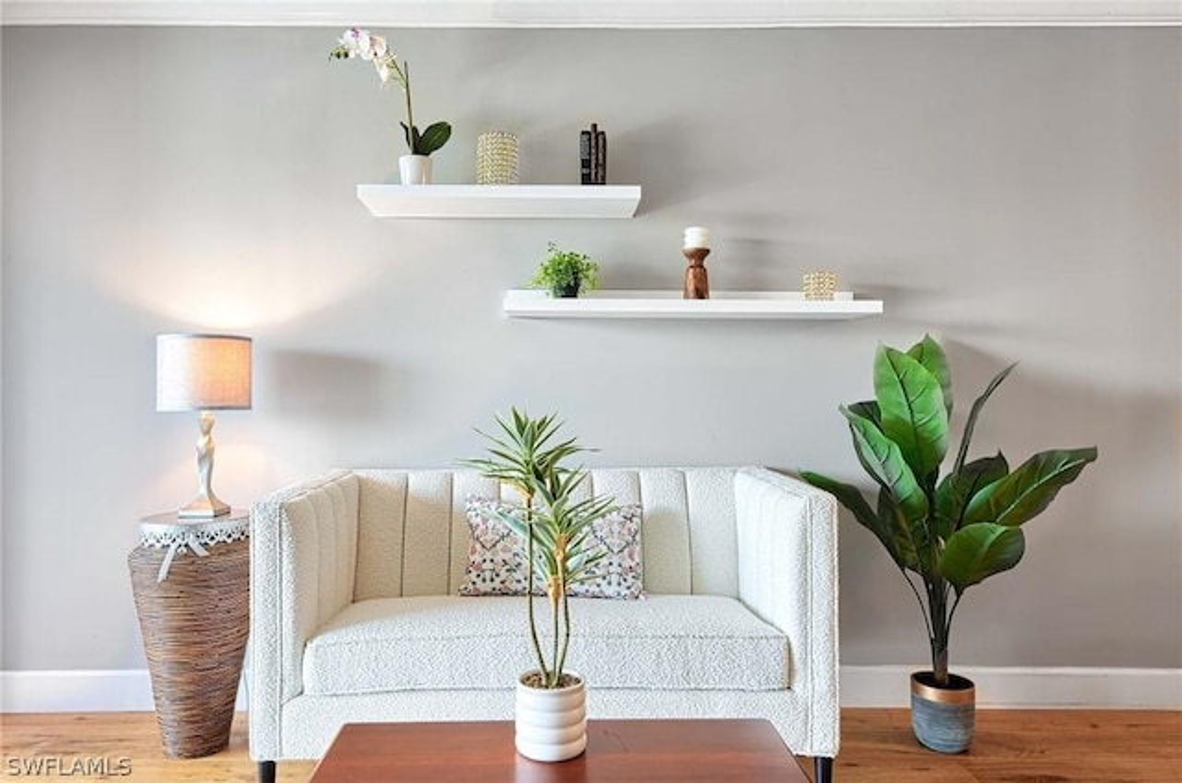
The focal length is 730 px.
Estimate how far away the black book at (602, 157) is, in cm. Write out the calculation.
Endpoints: (602, 130), (601, 185)
Real span ≈ 19.2 cm
Span in pixels = √((602 − 601)² + (185 − 130)²) = 55 px
Depth = focal length × real span ÷ span in pixels = 730 × 19.2 ÷ 55 = 254.8 cm
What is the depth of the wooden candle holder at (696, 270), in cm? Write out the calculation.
Endpoints: (696, 248), (696, 299)
Real span ≈ 17.8 cm
Span in pixels = 299 − 248 = 51 px
Depth = focal length × real span ÷ span in pixels = 730 × 17.8 ÷ 51 = 254.8 cm
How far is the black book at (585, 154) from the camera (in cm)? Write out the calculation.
Endpoints: (585, 130), (586, 185)
Real span ≈ 19.2 cm
Span in pixels = √((586 − 585)² + (185 − 130)²) = 55 px
Depth = focal length × real span ÷ span in pixels = 730 × 19.2 ÷ 55 = 254.8 cm
